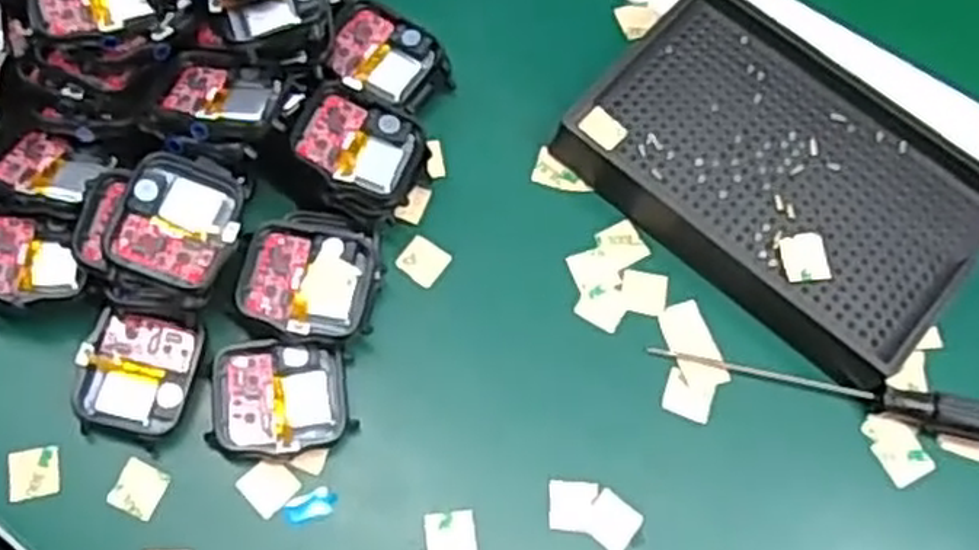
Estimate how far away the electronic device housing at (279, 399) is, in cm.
32.2
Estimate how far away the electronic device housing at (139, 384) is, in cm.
32.4
